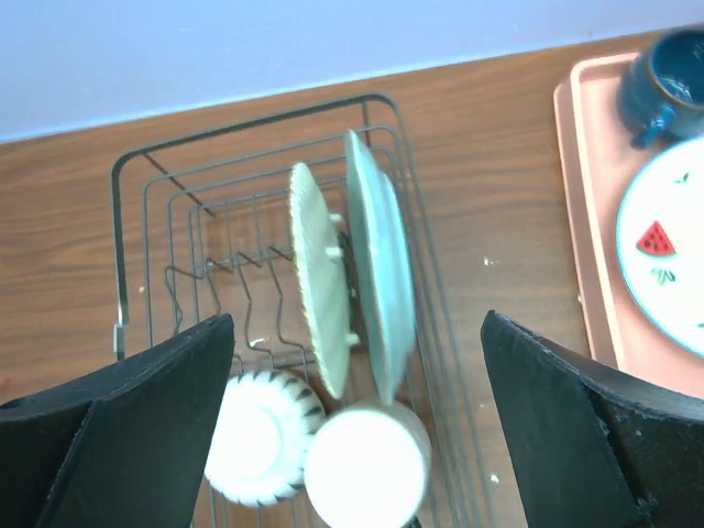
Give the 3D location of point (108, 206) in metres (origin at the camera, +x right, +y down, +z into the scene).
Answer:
(-0.286, -0.073, 0.485)

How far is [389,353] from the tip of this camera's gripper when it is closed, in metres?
0.09

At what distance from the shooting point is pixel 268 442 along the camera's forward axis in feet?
1.09

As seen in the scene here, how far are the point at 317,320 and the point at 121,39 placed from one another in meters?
0.34

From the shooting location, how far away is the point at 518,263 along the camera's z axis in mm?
409

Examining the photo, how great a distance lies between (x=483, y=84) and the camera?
0.45 m

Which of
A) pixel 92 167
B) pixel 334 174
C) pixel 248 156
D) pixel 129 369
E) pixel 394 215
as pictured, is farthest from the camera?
pixel 92 167

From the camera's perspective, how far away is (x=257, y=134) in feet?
1.57

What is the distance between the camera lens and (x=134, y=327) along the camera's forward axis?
1.475ft

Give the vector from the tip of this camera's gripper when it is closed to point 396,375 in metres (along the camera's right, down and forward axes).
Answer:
(0.022, 0.044, 0.106)

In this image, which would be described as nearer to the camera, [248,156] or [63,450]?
[63,450]

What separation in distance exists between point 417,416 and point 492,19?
1.257ft

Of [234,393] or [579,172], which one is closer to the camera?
[234,393]

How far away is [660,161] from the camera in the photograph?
1.252 feet

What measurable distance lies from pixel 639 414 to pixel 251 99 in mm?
505

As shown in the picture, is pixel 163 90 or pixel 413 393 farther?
pixel 163 90

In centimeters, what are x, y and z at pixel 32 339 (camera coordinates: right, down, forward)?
(-35.6, 7.4, 46.3)

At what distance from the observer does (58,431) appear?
0.06m

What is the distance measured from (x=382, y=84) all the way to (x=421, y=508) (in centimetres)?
42.4

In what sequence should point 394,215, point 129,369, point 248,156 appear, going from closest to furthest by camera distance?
point 129,369 < point 394,215 < point 248,156

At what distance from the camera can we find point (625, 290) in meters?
0.37

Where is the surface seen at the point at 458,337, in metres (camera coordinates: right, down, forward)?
(0.091, 0.062, 0.403)

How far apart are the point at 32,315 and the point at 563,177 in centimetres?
57.8

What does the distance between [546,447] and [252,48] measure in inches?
17.50

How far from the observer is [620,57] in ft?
1.33

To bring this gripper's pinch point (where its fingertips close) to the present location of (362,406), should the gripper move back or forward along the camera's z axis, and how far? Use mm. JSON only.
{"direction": "forward", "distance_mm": 155}

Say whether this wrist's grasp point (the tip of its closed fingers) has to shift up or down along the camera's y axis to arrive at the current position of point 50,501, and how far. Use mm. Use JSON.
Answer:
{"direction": "down", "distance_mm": 17}
